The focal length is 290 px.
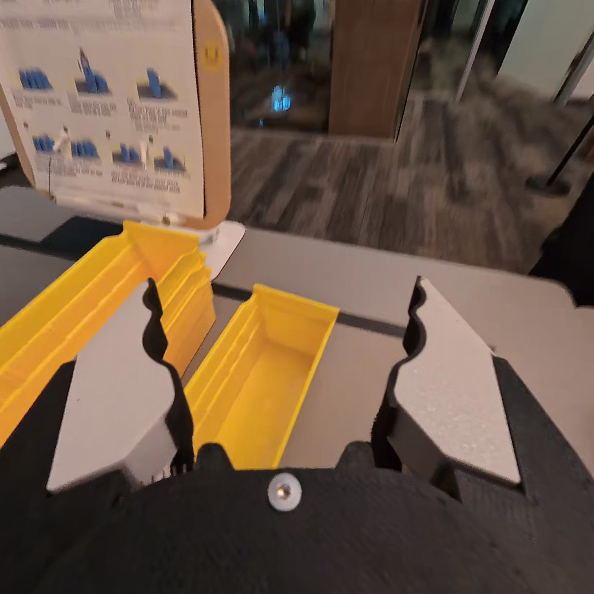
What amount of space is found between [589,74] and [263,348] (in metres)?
4.138

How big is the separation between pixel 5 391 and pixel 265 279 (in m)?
0.335

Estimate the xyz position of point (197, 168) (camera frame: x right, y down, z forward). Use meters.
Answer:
(-0.119, -0.154, 0.336)

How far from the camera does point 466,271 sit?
49.4cm

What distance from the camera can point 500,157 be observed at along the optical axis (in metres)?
2.213

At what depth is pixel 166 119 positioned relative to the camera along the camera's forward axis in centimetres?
31.9

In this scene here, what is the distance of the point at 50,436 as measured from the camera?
0.062 m

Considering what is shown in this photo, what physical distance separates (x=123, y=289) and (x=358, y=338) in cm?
31.8

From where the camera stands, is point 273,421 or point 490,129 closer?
point 273,421

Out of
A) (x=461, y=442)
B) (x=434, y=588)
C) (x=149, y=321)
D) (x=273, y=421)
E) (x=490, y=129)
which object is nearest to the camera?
(x=434, y=588)

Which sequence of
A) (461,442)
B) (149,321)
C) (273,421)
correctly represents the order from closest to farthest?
(461,442)
(149,321)
(273,421)

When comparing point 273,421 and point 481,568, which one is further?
point 273,421

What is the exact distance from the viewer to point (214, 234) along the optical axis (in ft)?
1.735

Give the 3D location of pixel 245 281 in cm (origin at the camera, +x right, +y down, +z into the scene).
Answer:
(-8.9, -2.7, 48.5)

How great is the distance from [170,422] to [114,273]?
1.088 ft

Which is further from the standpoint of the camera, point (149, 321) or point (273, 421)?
point (273, 421)

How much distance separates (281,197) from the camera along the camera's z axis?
1.949m

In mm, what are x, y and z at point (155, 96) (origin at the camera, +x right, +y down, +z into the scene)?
(-158, -223, 309)

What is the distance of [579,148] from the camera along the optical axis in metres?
2.259

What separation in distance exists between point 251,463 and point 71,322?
0.808 ft

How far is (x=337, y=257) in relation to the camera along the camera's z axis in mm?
521

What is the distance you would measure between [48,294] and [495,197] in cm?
230.3

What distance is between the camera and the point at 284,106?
2.706m
